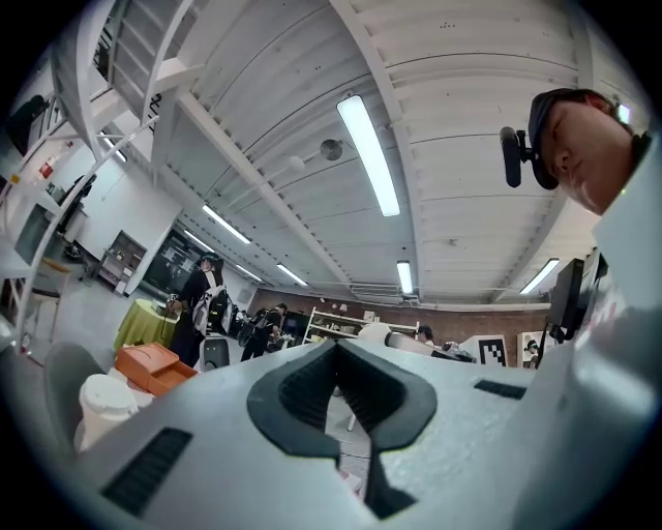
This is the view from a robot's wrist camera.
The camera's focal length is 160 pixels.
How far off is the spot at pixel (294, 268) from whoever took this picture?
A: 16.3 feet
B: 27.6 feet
A
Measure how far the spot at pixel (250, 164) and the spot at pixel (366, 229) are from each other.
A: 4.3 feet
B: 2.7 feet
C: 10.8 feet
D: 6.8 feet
D
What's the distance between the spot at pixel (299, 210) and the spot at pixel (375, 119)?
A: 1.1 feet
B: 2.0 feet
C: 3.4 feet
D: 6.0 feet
D
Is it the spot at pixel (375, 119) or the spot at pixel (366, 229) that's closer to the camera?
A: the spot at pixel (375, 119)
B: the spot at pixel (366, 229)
A
